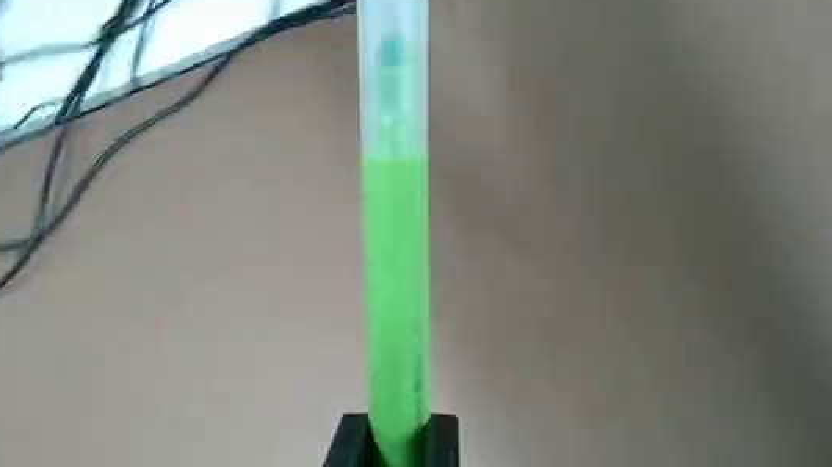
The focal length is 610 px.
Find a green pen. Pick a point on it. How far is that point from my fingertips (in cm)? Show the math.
Where the fingertips would meet: at (401, 447), depth ≈ 15.6 cm
Green pen: at (395, 243), depth ≈ 13.3 cm
Ahead = object depth − fingertip depth = 13.3 − 15.6 = -2.3 cm
Right of the fingertips ≈ 0.0 cm
Down from the fingertips ≈ -5.2 cm
Distance = √(ahead² + right² + down²) = √((-2.3)² + 0.0² + (-5.2)²) = 5.7 cm
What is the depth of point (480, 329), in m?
0.458
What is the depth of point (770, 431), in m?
0.443
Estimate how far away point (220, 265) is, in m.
0.471
